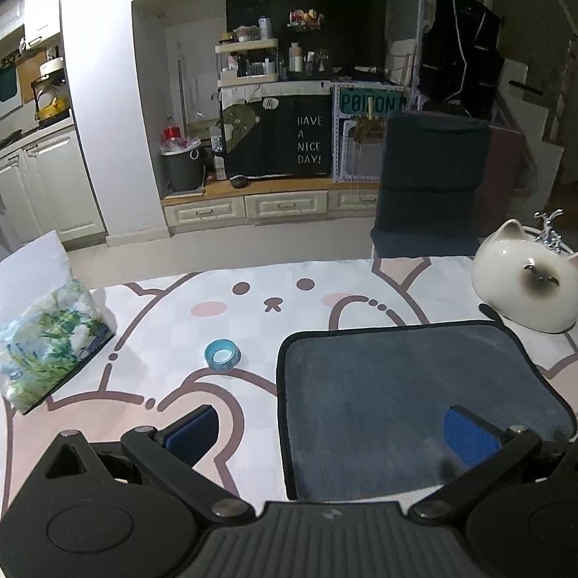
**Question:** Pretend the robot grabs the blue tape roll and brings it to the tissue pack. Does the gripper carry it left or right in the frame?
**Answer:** left

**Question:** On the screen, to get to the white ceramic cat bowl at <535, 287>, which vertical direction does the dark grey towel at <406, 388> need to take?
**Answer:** up

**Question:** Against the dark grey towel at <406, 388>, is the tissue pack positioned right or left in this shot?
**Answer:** left

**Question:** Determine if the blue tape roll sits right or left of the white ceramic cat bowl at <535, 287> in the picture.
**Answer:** left

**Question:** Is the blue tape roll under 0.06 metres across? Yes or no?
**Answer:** Yes.

